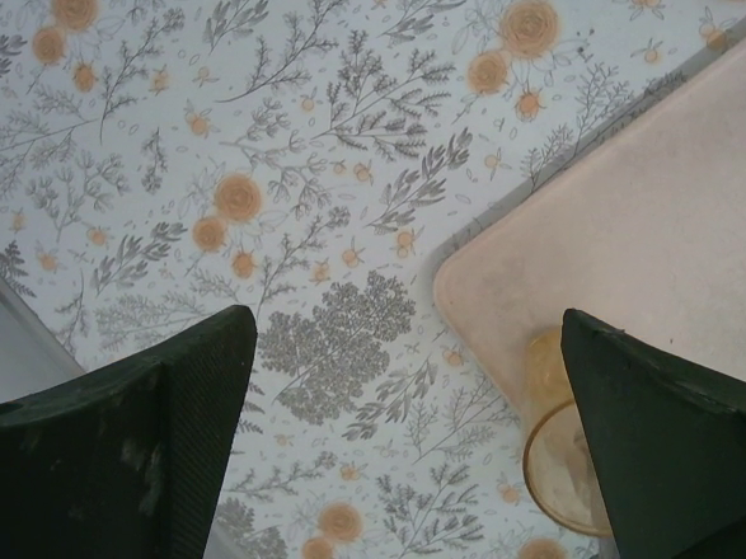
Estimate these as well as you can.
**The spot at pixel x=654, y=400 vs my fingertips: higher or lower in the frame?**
lower

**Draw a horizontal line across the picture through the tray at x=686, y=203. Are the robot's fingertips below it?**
yes

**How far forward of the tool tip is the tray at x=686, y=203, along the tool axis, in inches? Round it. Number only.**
7

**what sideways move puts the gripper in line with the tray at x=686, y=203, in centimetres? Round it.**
20 to the right

